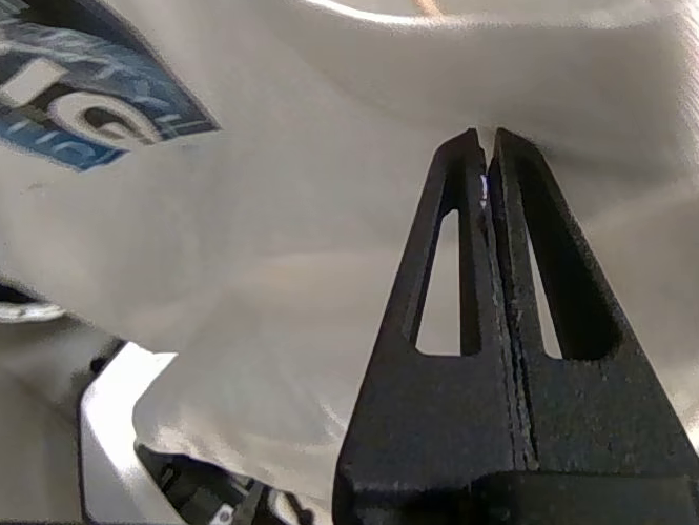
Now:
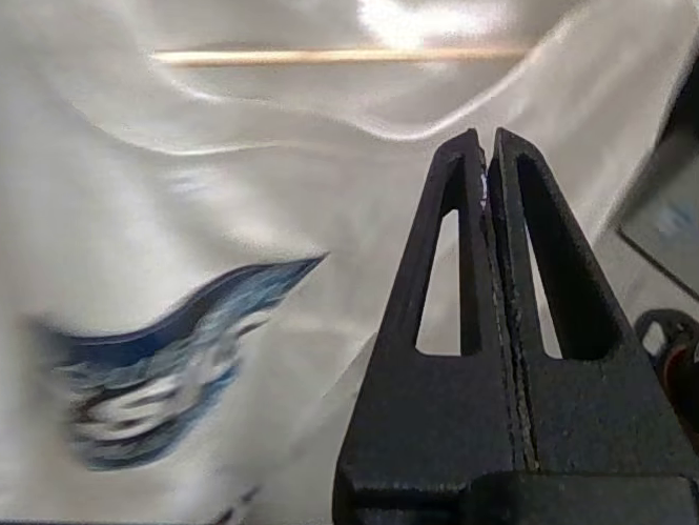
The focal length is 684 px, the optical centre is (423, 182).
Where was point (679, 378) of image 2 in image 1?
hidden
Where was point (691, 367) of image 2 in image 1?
hidden
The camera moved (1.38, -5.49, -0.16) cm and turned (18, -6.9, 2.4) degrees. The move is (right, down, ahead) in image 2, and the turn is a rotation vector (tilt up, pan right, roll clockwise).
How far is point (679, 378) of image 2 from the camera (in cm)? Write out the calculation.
In image 1: hidden, so can't triangulate
Depth: about 56.6 cm
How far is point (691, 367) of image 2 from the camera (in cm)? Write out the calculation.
In image 1: hidden, so can't triangulate
Depth: about 55.1 cm
